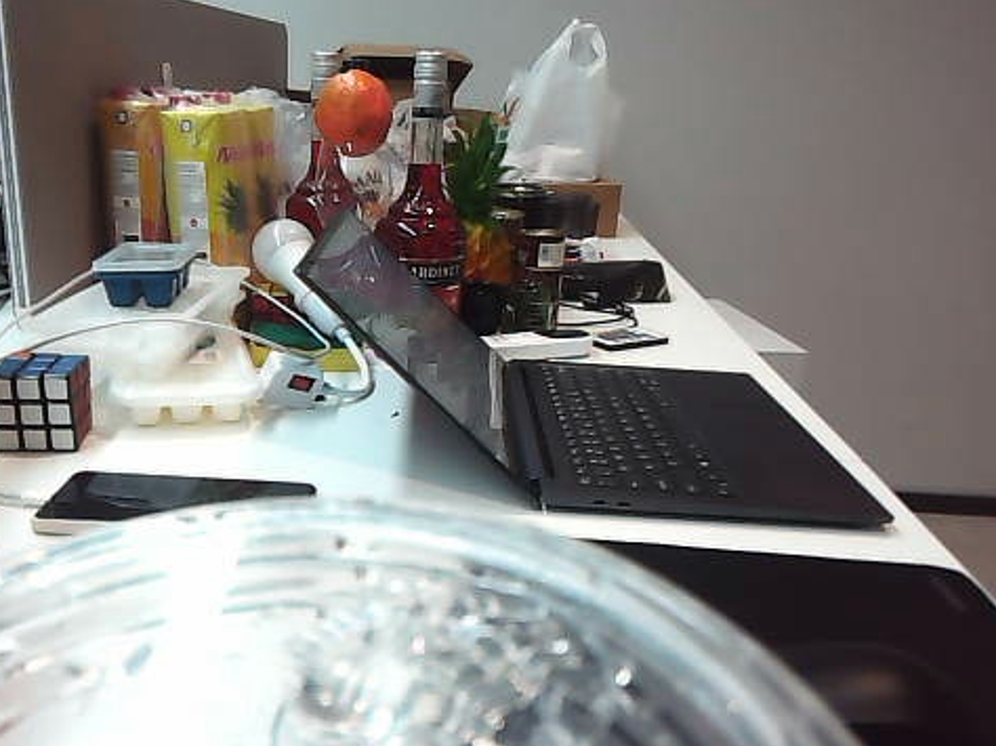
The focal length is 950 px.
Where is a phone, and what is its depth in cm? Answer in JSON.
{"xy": [95, 499], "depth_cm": 59.6}
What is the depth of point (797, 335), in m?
1.895
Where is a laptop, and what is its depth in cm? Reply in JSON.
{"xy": [608, 440], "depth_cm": 70.5}
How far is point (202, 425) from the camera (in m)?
0.745
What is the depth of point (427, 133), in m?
0.884
